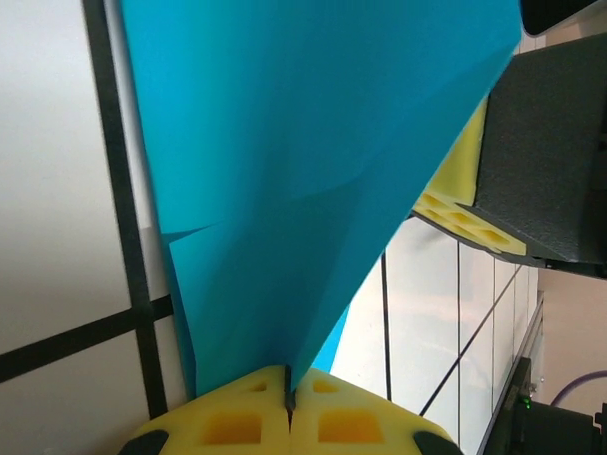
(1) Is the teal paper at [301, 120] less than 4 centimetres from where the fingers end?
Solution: No
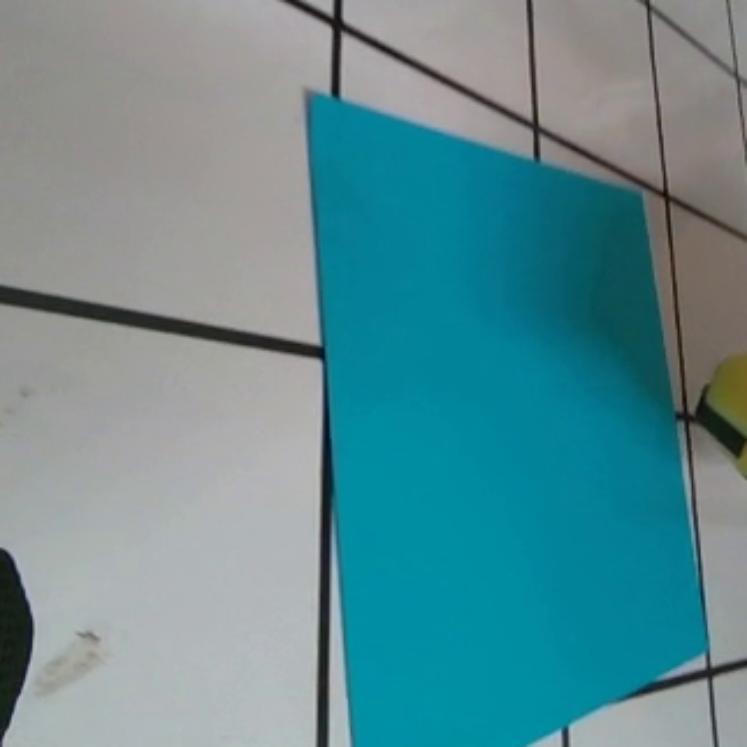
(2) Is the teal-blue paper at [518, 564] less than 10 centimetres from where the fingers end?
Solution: No
